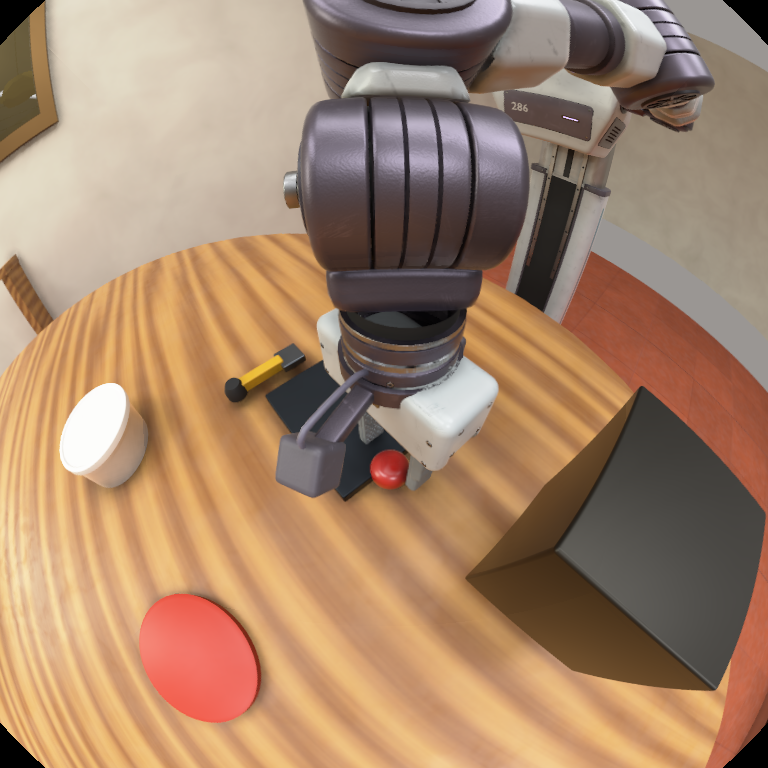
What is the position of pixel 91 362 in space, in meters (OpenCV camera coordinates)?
(-0.546, -0.040, 0.391)

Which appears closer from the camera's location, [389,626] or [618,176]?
[389,626]

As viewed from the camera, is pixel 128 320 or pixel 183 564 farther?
pixel 128 320

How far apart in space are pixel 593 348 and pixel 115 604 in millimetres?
1991

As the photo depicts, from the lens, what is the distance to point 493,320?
1.376 ft

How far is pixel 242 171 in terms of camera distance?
1127 millimetres

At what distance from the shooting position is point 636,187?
8.061 feet

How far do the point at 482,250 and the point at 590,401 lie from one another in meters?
0.332

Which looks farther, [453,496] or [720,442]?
[720,442]

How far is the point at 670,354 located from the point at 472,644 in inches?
90.13

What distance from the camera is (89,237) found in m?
0.787

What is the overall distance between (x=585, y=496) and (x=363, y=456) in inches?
8.40

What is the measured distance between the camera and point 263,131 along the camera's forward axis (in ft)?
3.429

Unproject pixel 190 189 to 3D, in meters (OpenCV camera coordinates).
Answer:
(-0.882, -0.886, 1.015)

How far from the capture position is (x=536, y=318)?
0.425 metres

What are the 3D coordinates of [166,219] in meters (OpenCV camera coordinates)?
(-0.995, -0.752, 1.024)

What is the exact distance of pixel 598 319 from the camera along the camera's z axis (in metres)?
1.626

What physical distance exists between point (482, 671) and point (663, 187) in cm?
478.8

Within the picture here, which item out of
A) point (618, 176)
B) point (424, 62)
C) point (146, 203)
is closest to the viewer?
point (424, 62)

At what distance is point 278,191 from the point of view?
132.6 cm

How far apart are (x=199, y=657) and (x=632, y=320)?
250.8 centimetres

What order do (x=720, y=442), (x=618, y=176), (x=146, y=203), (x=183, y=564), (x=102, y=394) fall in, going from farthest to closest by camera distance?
(x=618, y=176)
(x=720, y=442)
(x=146, y=203)
(x=102, y=394)
(x=183, y=564)

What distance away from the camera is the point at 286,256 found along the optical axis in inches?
21.87
